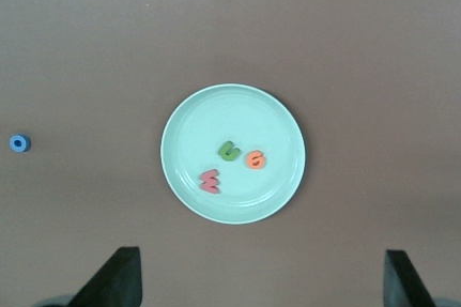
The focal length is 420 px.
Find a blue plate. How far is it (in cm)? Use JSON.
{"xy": [244, 187], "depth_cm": 59.6}
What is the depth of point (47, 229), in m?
0.625
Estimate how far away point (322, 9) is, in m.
0.555
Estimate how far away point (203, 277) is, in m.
0.627
